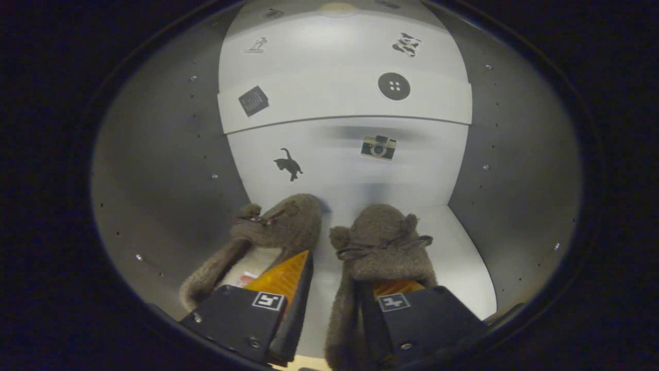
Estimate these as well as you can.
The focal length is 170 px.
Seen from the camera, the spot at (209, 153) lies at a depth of 4.3 in.
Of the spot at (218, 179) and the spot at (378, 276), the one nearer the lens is the spot at (378, 276).
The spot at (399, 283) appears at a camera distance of 2.9 in.
